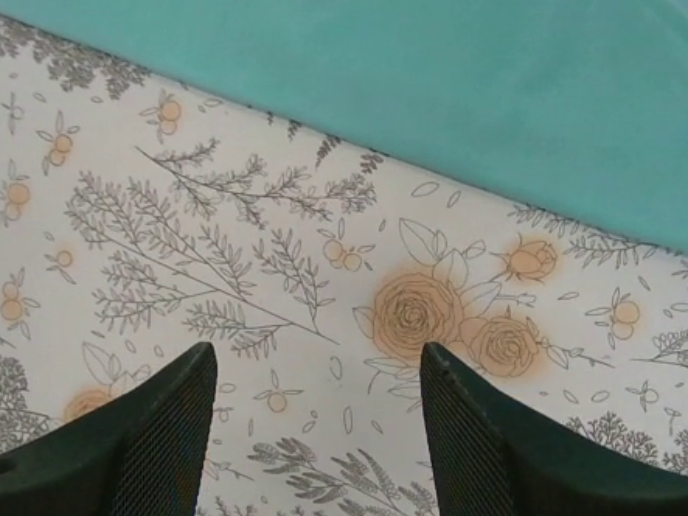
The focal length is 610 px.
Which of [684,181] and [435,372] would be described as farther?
[684,181]

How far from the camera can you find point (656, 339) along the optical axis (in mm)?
258

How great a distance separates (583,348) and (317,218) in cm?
13.0

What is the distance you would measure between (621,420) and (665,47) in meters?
0.157

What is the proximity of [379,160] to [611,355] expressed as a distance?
13.1 cm

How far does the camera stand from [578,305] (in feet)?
0.864

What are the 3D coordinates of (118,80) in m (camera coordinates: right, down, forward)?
(-0.112, -0.088, 0.300)

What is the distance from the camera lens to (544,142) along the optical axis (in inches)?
10.45

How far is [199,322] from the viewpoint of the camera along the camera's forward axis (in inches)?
11.57

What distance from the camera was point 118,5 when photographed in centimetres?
29.9

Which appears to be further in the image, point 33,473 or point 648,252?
point 648,252

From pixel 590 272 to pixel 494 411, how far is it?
18.3cm

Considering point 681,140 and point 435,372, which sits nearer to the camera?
point 435,372

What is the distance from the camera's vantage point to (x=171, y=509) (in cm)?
10.2

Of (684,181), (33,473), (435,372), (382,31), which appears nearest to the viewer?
(33,473)

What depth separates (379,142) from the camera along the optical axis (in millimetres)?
278

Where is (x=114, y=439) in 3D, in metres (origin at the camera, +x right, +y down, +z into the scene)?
(-0.033, 0.026, 0.084)

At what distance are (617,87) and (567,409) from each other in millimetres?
138

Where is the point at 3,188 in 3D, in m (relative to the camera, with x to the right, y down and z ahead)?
(-0.178, -0.036, 0.312)

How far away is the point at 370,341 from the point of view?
0.917 feet

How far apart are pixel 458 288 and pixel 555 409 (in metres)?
0.067

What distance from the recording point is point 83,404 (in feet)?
1.002

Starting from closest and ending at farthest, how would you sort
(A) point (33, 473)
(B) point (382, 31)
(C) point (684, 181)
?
(A) point (33, 473) < (C) point (684, 181) < (B) point (382, 31)
